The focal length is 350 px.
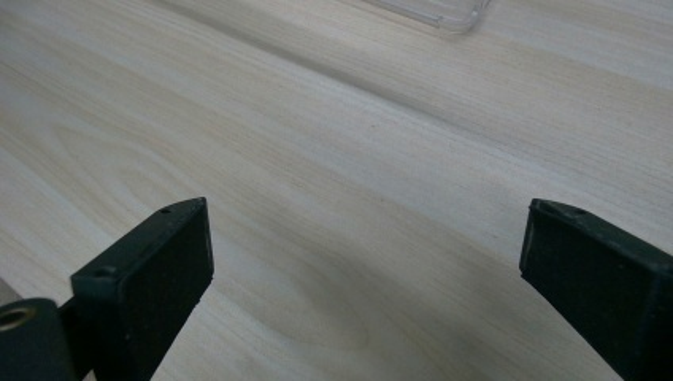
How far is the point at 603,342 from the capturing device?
0.068 m

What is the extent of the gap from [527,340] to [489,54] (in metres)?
0.107

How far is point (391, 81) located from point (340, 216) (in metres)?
0.061

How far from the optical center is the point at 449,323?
0.376 ft

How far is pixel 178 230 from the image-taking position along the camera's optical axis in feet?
0.244

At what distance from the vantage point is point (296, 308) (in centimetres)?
12.5

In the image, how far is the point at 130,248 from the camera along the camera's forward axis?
0.214 ft

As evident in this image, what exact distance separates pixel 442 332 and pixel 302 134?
0.300ft

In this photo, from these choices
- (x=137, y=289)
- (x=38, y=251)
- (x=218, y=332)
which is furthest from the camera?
(x=38, y=251)

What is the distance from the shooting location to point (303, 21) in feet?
0.531

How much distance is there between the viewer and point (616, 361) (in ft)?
0.215

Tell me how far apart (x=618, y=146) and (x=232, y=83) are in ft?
0.512

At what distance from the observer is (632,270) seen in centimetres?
6.0

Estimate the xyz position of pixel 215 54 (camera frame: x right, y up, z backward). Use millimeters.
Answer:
(-58, 65, -166)

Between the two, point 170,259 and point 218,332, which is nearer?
point 170,259

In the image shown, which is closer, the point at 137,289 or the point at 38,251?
the point at 137,289

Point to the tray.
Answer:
(445,13)

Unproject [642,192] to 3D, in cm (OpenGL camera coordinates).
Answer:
(10.3, -0.1, -11.5)
